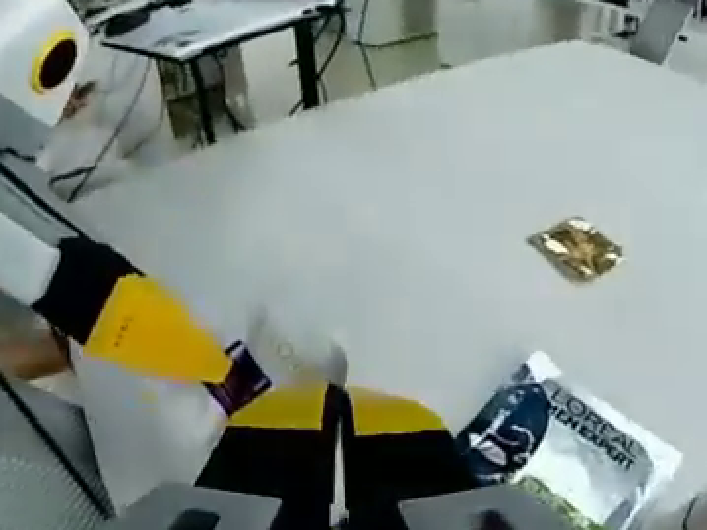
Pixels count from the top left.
Q: Give the depth of the surface at (587, 24) relative to the camera. I need it in mm.
A: 2061
Q: Tell me if the surface at (574, 36) is beyond 1000mm from the camera. Write 1 for yes and 0 for no.
A: 1
Q: depth check: the surface at (385, 199) vs the surface at (262, 150), which is farther
A: surface at (262, 150)
Q: Along the viewing direction, how far away is the surface at (235, 266), in mm?
A: 310
Q: which one is more distant the surface at (650, 6) or the surface at (286, 180)
A: surface at (650, 6)
Q: Measure the surface at (385, 199) to the surface at (235, 266), straight line. I need it in mm.
A: 144
